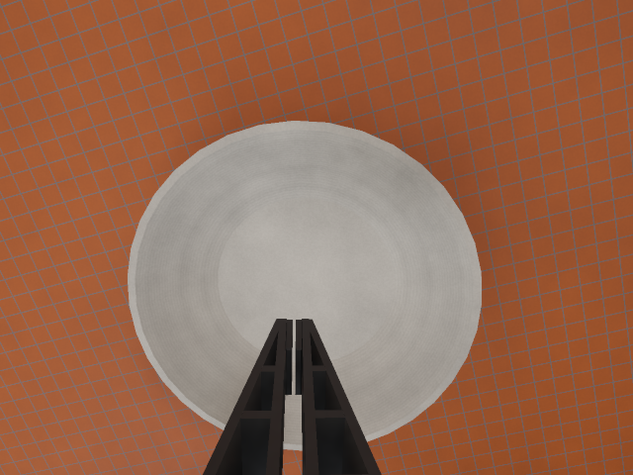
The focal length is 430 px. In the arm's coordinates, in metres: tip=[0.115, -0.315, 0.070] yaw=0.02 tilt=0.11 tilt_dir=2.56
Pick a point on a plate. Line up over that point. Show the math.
Plate: pixel (306, 256)
Where the gripper would land: (304, 287)
Gap right in the image ≈ 0.000 m
Gap up in the image ≈ 0.014 m
Image right, in the arm's axes = (cos(yaw), sin(yaw)) = (cos(0.02), sin(0.02)) = (1.000, 0.020)
Image up, in the arm's axes = (-sin(yaw), cos(yaw)) = (-0.020, 1.000)
Move = gap right × image right + gap up × image up = 0.000 × (1.000, 0.020) + 0.014 × (-0.020, 1.000) = (0.000, 0.014) m
Goal = tip + move = (0.115, -0.315) + (0.000, 0.014) = (0.115, -0.301) m
Length of the move = √(0.000² + 0.014²) = 0.014 m
Already lined up (within 0.02 m)? 0.014 < 0.02, so yes
